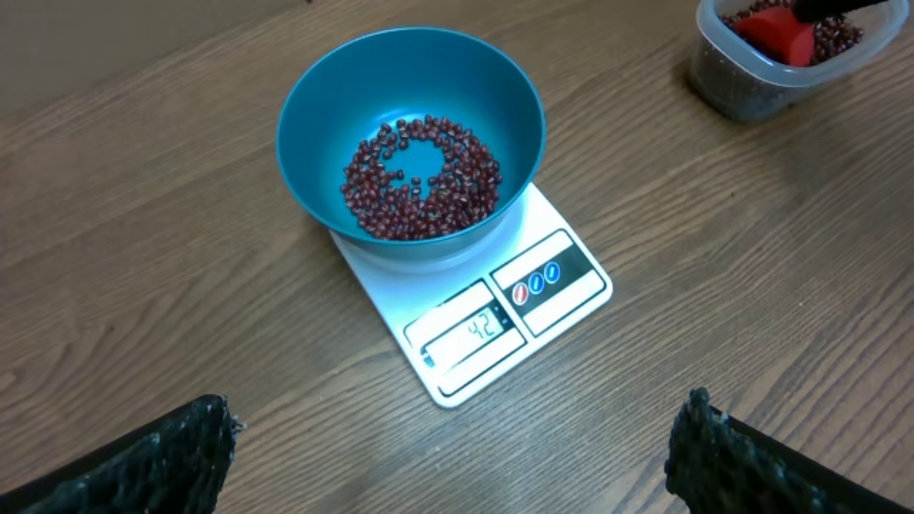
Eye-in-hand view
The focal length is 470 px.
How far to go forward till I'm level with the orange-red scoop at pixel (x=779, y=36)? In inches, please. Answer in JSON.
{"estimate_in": 13.0}
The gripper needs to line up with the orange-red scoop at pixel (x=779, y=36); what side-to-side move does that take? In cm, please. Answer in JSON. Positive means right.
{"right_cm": 25.1}
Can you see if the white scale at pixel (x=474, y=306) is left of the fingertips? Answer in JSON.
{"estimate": false}
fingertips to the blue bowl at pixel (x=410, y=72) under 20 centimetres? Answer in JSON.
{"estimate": false}
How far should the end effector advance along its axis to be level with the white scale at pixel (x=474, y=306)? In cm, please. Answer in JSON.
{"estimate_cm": 20.8}
